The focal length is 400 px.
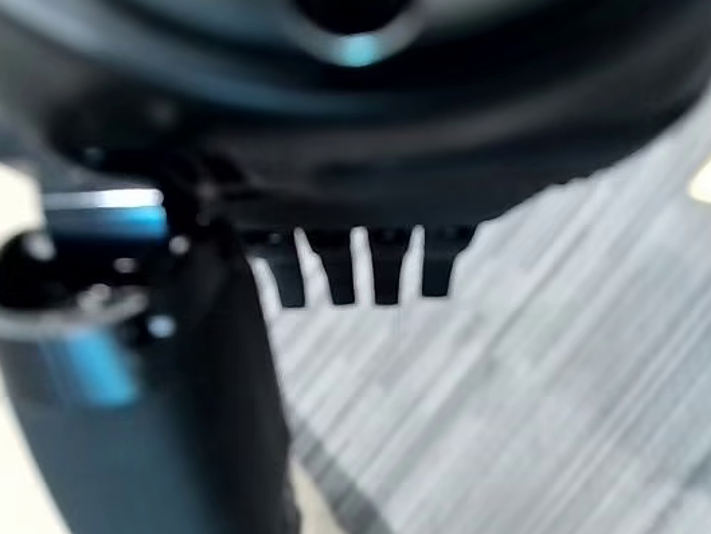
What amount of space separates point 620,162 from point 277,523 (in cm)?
9.9

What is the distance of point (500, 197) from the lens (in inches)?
2.87

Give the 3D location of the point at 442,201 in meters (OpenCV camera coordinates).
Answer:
(0.016, -0.012, 0.074)

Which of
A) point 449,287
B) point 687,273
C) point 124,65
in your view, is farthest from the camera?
point 687,273

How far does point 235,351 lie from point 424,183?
45 mm

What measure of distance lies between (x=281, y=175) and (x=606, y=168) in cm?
5.3

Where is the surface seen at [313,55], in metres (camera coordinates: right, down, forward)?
(-0.005, -0.024, 0.050)

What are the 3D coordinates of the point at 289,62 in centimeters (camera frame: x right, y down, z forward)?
(-0.7, -2.3, 5.0)

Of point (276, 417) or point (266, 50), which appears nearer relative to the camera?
point (266, 50)

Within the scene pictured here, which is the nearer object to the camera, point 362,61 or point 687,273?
point 362,61

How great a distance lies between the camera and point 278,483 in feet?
0.291

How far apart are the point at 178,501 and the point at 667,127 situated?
0.338 feet

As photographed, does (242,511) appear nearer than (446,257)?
Yes

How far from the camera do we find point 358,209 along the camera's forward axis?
0.076 meters

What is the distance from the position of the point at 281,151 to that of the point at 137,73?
1.8 cm

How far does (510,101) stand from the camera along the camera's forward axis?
5.5 cm

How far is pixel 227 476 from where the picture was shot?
7.6 cm

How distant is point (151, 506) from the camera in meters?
0.070

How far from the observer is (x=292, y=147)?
57 millimetres

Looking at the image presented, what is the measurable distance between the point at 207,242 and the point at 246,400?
31 mm

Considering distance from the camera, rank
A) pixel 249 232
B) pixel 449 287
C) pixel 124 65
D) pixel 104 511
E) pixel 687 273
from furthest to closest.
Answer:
pixel 687 273, pixel 449 287, pixel 249 232, pixel 104 511, pixel 124 65

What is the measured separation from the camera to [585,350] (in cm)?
64.5

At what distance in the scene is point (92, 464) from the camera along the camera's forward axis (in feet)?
0.213
